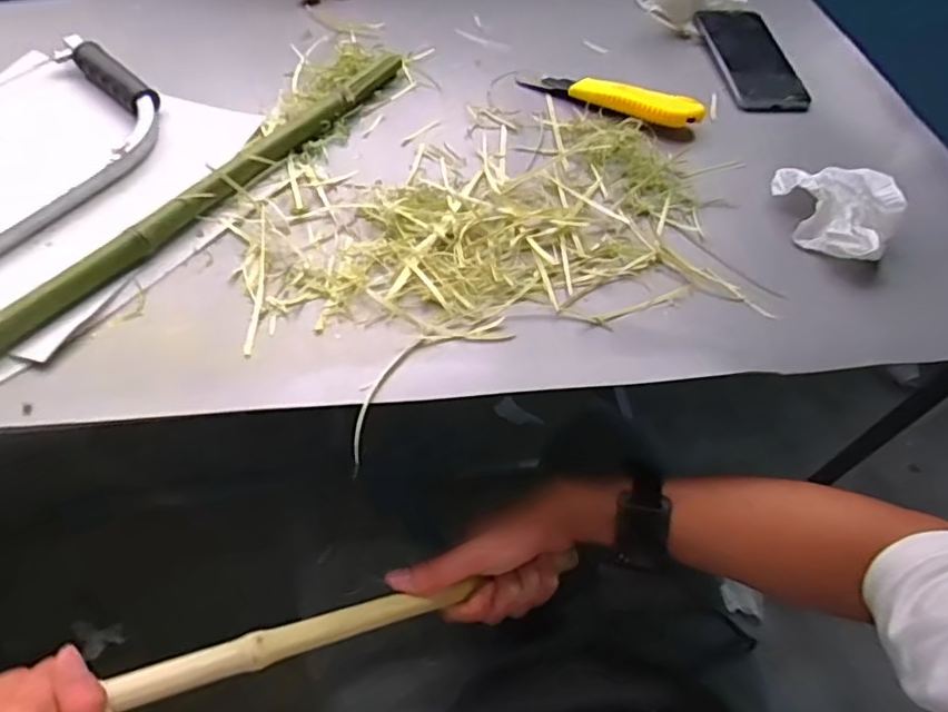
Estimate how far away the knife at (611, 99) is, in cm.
60.0
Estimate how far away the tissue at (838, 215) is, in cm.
51.8
